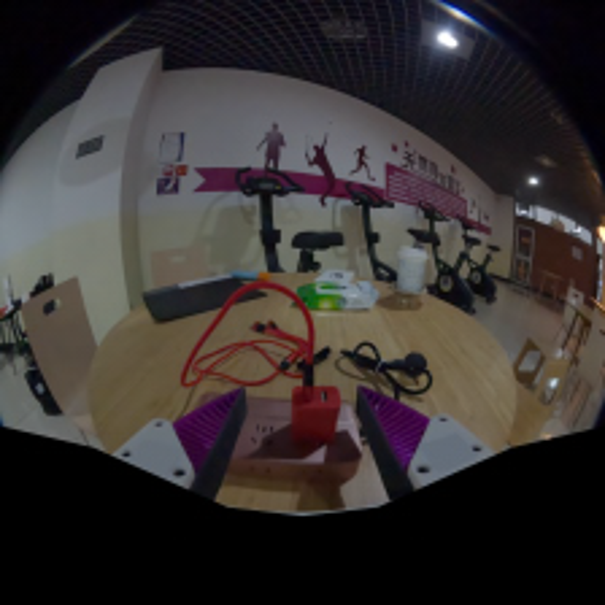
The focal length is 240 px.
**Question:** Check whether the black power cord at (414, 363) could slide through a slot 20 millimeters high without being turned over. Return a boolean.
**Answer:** False

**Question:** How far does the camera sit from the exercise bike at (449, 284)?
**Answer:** Estimated at 2903 millimeters.

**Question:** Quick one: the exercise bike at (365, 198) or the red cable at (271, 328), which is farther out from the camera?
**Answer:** My answer is the exercise bike.

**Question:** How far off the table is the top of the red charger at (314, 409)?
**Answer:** Its top is 81 millimeters up.

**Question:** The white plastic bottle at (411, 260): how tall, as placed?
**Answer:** It stands 151 millimeters high.

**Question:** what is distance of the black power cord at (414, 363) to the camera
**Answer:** Close to 291 millimeters.

